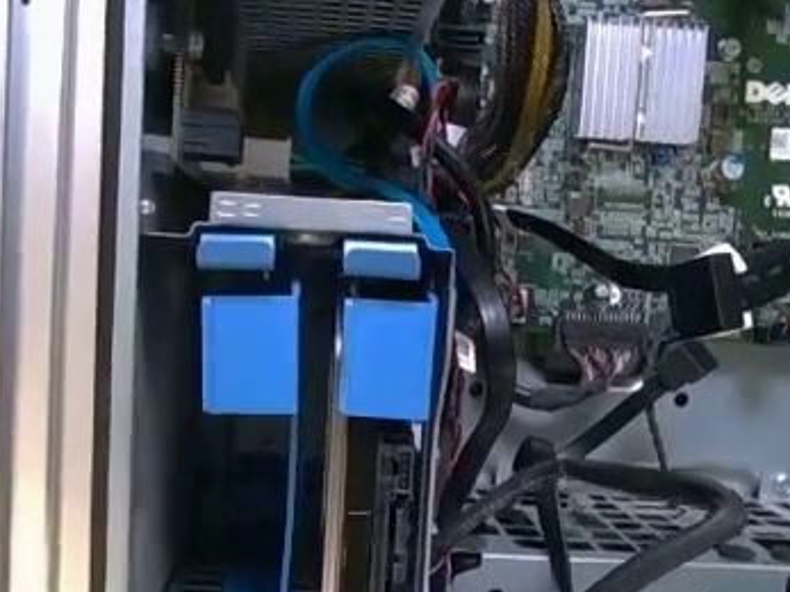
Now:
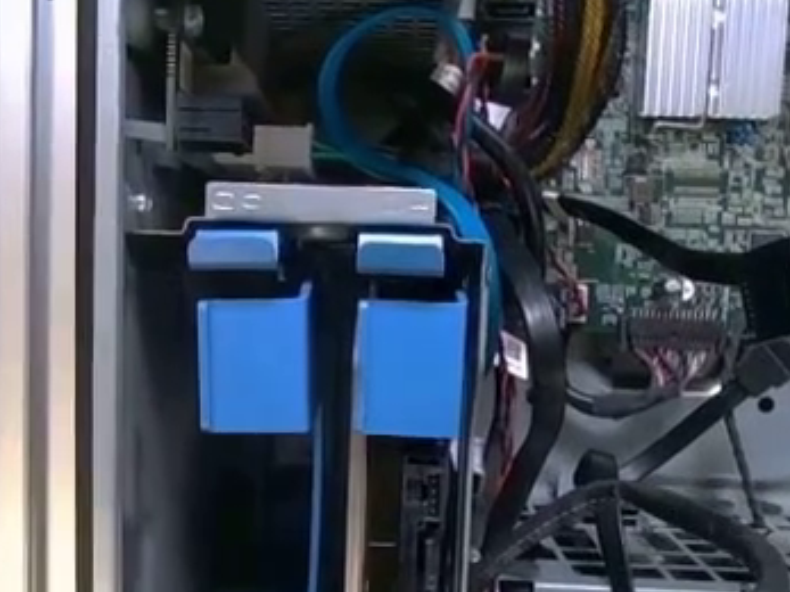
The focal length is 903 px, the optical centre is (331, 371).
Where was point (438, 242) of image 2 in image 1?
[414, 250]
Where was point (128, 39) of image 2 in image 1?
[146, 63]
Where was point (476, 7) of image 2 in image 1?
[432, 33]
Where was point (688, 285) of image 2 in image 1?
[615, 291]
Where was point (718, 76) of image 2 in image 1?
[644, 104]
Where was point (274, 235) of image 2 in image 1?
[271, 240]
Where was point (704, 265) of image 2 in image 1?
[635, 274]
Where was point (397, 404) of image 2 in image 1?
[375, 390]
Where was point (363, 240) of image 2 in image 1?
[349, 246]
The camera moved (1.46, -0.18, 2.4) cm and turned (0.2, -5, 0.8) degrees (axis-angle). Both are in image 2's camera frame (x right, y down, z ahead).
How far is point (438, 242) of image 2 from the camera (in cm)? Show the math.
In image 1: (414, 250)
Lens distortion: small
Corrected for the turn = (414, 250) rotated by (-0.2, 5, -0.8) degrees = (493, 250)
Shift in x = 493 - 438 = 55 px
Pixels from centre = 493 - 331 = 162 px
Depth = (focal length * move right - pixels from centre * move ahead) / shift = (903 * 1.46 - 162 * 2.4) / 55 = (1318.38 - 388.8) / 55 = 929.58 / 55 = 16.9 cm
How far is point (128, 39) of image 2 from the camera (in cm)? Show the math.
In image 1: (146, 63)
Lens distortion: small
Corrected for the turn = (146, 63) rotated by (-0.2, 5, -0.8) degrees = (223, 73)
Shift in x = 223 - 128 = 95 px
Pixels from centre = 223 - 331 = -108 px
Depth = (focal length * move right - pixels from centre * move ahead) / shift = (903 * 1.46 - (-108) * 2.4) / 95 = (1318.38 - (-259.2)) / 95 = 1577.58 / 95 = 16.6 cm
